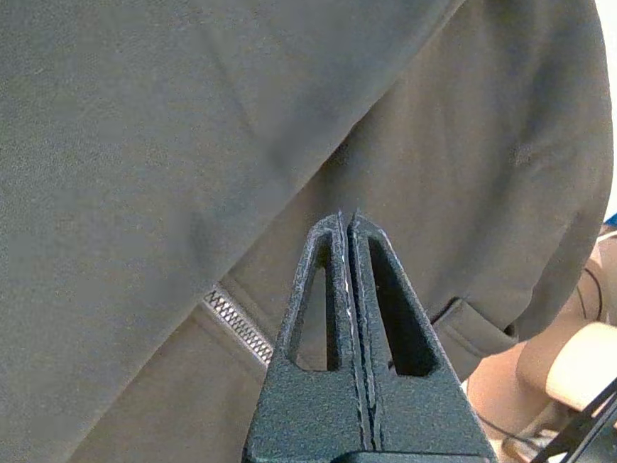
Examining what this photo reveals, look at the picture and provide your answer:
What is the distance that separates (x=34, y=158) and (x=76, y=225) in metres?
0.03

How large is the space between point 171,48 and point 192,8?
18mm

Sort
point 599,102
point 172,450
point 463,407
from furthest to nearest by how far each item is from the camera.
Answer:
point 599,102 → point 172,450 → point 463,407

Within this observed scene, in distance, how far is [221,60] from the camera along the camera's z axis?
0.19 m

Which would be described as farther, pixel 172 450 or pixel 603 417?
pixel 603 417

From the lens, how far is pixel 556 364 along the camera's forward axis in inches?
50.27

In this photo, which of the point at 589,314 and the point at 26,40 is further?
the point at 589,314

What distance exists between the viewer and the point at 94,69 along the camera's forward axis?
168 millimetres

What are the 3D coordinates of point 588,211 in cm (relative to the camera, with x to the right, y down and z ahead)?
(21.5, -1.6, 35.0)

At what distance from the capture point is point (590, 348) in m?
1.25

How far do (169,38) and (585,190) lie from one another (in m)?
0.31

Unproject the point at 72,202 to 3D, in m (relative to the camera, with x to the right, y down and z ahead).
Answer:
(-0.087, -0.011, 0.167)

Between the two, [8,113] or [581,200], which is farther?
[581,200]

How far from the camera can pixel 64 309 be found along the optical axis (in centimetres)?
16.7

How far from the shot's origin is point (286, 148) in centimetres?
19.8

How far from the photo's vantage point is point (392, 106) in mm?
255

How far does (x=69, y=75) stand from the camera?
16.4 centimetres

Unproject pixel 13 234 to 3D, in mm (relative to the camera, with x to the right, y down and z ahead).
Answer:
(-104, 1, 159)

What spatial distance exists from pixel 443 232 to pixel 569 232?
0.12 m

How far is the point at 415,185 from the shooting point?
27.9 centimetres

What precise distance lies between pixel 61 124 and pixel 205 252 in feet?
0.24

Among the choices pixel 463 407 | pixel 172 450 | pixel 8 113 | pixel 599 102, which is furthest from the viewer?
pixel 599 102

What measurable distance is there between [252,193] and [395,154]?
103 millimetres
